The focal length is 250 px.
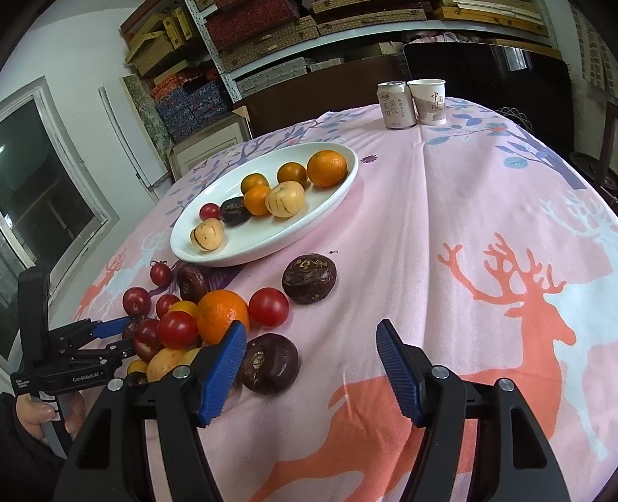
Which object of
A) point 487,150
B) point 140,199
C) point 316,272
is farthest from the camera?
point 140,199

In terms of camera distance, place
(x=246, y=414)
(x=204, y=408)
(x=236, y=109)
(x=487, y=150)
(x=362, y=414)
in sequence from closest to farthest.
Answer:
(x=204, y=408), (x=362, y=414), (x=246, y=414), (x=487, y=150), (x=236, y=109)

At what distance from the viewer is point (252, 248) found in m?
0.20

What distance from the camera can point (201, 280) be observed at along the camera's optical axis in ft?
0.69

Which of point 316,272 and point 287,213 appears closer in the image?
point 316,272

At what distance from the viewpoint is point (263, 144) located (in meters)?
0.59

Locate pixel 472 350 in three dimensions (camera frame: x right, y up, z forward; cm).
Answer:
(9.3, -5.6, 10.8)

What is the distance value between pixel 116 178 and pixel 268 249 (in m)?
1.49

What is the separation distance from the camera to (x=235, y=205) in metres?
0.29

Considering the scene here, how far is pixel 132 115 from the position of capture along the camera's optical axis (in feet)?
3.60

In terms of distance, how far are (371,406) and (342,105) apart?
125.3 cm

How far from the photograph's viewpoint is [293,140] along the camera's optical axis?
519mm

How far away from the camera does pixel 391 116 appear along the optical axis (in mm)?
388

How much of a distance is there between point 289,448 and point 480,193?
25.8 centimetres

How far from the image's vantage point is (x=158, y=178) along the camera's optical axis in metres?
1.37

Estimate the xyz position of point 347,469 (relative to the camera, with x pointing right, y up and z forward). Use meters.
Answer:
(0.019, -0.108, 0.084)

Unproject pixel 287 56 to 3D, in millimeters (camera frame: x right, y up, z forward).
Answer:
(-118, 1042, 1004)

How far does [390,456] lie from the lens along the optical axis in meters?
0.08

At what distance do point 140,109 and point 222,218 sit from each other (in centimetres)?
162.0

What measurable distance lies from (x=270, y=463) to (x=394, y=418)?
0.240 ft

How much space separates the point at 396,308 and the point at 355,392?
2.35 inches

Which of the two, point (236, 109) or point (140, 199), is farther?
point (140, 199)

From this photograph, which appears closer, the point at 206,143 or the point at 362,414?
the point at 362,414
